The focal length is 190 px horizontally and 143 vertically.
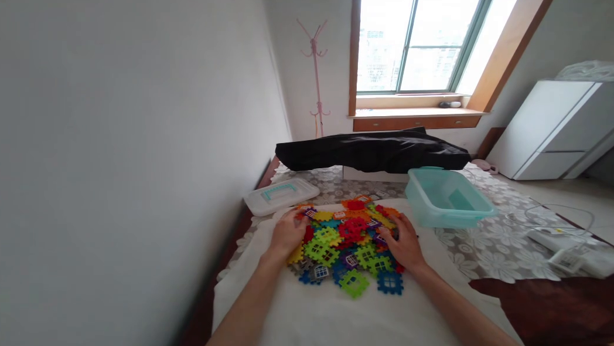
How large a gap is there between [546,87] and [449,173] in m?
2.128

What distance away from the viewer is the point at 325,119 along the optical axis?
1729mm

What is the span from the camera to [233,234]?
1.940ft

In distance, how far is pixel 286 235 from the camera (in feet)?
1.445

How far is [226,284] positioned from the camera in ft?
1.418

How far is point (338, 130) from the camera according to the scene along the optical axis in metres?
1.820

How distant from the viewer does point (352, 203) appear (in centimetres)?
59.3

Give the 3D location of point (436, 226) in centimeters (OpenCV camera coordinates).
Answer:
(37.5, 20.6, 48.5)

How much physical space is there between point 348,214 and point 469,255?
330 millimetres

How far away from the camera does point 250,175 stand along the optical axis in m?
0.843

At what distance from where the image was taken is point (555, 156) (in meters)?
1.551

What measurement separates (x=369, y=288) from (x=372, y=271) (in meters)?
0.041

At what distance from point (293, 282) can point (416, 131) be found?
2.581 feet

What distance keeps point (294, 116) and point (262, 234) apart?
1531 mm

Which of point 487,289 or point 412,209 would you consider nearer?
point 487,289

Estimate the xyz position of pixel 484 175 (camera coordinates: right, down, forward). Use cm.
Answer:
(79.9, 1.3, 71.4)

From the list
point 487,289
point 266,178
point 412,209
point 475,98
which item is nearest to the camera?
point 487,289

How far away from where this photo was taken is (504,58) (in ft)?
4.813

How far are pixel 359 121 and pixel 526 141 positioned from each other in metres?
1.820

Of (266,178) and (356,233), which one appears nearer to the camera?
(356,233)

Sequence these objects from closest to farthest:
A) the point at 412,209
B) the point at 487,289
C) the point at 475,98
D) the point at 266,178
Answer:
the point at 487,289, the point at 412,209, the point at 266,178, the point at 475,98

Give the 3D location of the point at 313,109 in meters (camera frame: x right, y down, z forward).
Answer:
(0.069, -0.743, 1.660)

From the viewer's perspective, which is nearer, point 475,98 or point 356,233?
point 356,233
